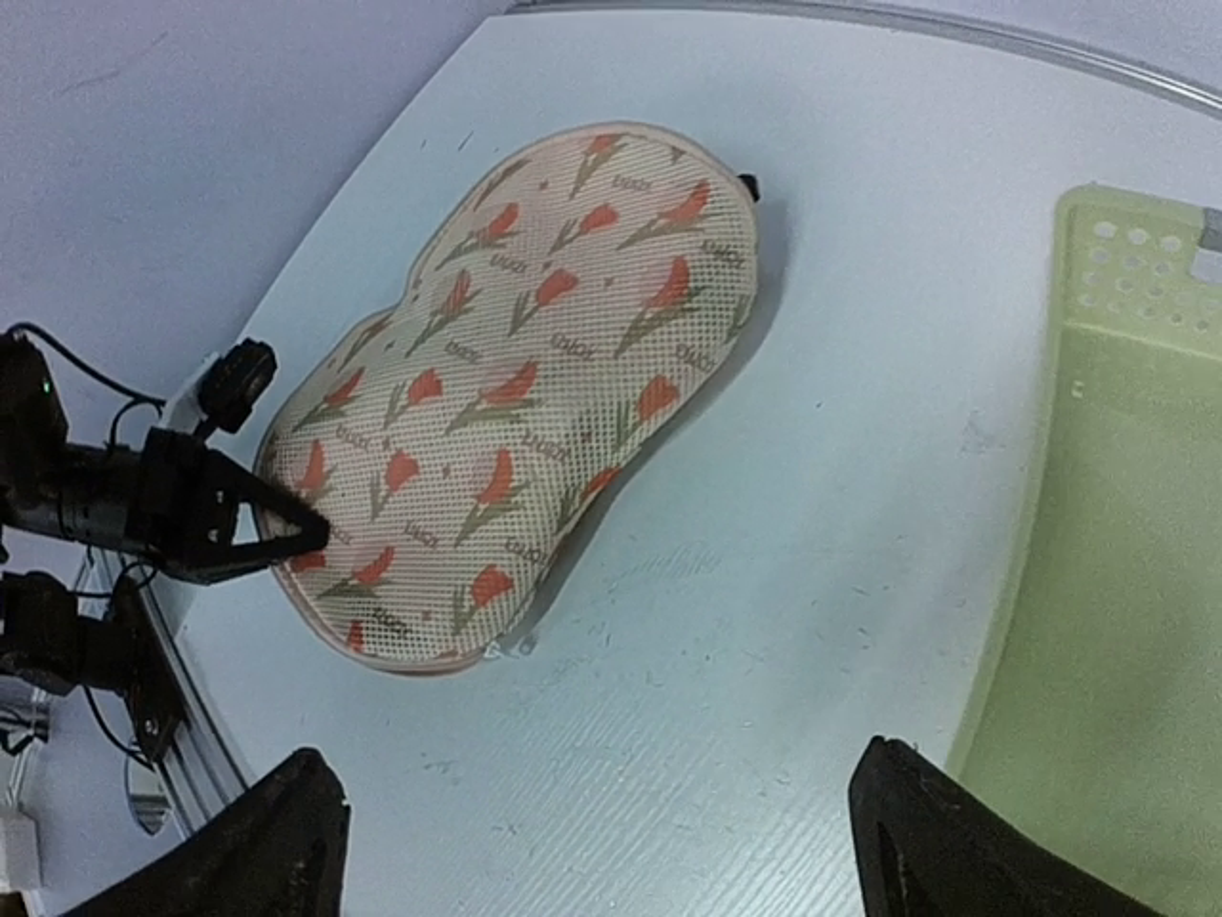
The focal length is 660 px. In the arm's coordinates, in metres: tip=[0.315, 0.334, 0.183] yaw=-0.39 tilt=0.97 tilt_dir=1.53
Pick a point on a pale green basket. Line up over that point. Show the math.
Pale green basket: at (1089, 744)
Going straight down, the gripper lands at: (804, 749)
Error right in the image ≈ 0.120 m
Error up in the image ≈ -0.016 m
Image right, in the arm's axes = (cos(yaw), sin(yaw)) = (cos(-0.39), sin(-0.39)) = (0.925, -0.380)
Image up, in the arm's axes = (-sin(yaw), cos(yaw)) = (0.380, 0.925)
Move = error right × image right + error up × image up = 0.120 × (0.925, -0.380) + (-0.016) × (0.380, 0.925) = (0.105, -0.060) m
New position = tip + move = (0.315, 0.334) + (0.105, -0.060) = (0.420, 0.274) m
Length of the move = √(0.105² + (-0.060)²) = 0.121 m
Lined up already (within 0.02 m)? 0.121 ≥ 0.02, so no
